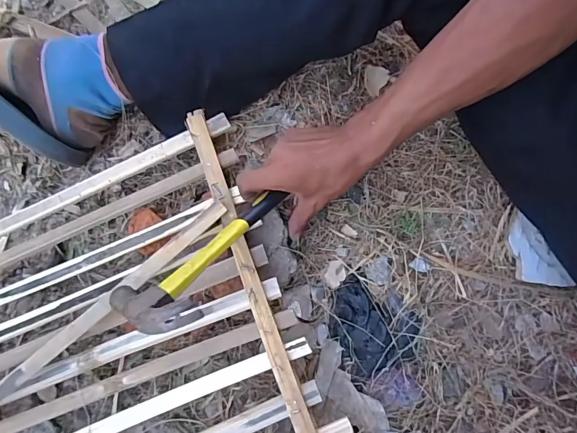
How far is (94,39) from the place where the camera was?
0.419 meters

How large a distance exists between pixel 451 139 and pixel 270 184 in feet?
0.761

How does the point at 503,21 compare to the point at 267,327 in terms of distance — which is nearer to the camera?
the point at 503,21

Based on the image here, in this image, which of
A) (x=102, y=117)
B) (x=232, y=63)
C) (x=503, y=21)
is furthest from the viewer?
(x=102, y=117)

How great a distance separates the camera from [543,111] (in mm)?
327

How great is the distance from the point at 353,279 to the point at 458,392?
0.543 feet

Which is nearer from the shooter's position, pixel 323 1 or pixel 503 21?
pixel 503 21

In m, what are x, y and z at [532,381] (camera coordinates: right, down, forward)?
(0.265, 0.180, 0.422)

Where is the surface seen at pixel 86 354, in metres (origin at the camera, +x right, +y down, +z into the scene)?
(-0.209, 0.143, 0.402)

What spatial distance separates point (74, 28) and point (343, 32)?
1.240 ft

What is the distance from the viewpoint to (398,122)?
1.109ft

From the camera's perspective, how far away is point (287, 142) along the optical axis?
1.235 feet

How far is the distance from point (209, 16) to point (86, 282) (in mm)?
334

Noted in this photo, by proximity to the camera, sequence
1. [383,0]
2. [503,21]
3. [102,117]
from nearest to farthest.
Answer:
[503,21], [383,0], [102,117]

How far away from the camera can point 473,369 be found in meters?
0.433

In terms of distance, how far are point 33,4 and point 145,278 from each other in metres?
0.423

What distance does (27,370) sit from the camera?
39.1 centimetres

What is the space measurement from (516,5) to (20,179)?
1.820 ft

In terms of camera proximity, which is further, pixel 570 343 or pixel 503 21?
pixel 570 343

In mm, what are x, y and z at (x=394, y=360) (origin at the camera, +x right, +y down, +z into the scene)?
(116, 157, 424)

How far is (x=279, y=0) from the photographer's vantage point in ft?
1.216

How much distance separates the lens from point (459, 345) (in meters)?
0.434

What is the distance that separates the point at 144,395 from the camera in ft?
1.458
